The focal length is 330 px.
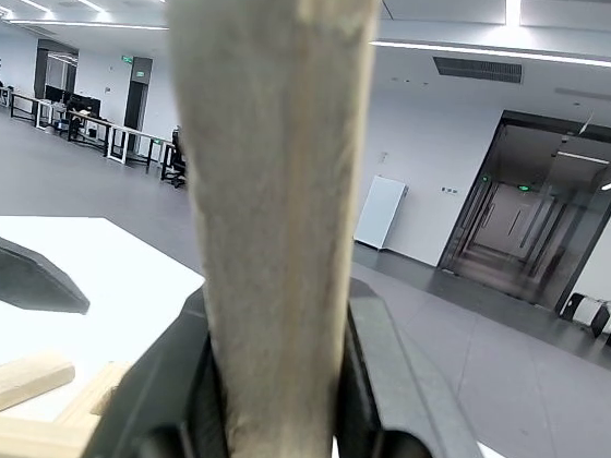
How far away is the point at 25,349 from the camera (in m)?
0.315

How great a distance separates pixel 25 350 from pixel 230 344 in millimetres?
388

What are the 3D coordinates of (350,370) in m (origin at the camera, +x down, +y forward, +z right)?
(0.026, 0.060, 0.008)

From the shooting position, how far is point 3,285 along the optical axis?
0.165m

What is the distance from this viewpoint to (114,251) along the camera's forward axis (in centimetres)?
60.1

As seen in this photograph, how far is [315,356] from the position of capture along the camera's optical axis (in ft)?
0.193

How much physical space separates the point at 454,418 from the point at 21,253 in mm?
212

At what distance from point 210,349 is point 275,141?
0.040 meters

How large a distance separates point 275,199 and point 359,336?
0.031 m

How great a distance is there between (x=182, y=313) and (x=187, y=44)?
0.049m

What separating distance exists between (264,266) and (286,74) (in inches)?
1.17

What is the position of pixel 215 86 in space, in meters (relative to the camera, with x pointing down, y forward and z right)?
(-0.021, 0.052, -0.014)

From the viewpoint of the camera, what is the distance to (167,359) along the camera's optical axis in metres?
0.057

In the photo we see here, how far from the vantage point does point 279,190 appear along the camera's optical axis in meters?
0.055

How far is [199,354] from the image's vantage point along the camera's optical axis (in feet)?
0.192

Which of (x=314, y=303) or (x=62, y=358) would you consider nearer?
(x=314, y=303)

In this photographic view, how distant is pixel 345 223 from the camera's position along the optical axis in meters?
0.057

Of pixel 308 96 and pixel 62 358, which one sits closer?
pixel 308 96

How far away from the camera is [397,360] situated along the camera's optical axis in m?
0.060

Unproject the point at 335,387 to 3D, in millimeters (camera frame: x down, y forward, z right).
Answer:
(31, 62, 6)

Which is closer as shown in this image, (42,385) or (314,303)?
(314,303)
